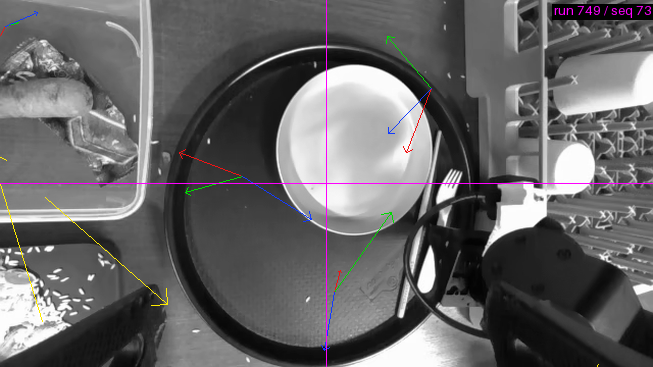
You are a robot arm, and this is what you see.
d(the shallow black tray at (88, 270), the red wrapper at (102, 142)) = 11.9 cm
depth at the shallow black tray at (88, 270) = 30.3 cm
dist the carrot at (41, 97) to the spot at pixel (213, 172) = 14.6 cm
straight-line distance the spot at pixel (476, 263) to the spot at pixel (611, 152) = 37.8 cm
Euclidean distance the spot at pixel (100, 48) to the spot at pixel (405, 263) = 39.3 cm
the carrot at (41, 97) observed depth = 26.3 cm
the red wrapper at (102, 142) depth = 29.4 cm
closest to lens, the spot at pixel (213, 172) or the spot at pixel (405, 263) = the spot at pixel (213, 172)
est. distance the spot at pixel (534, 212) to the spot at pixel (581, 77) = 22.4 cm
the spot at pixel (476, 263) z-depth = 30.5 cm
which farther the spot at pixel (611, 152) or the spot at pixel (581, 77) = the spot at pixel (611, 152)
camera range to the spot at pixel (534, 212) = 29.4 cm
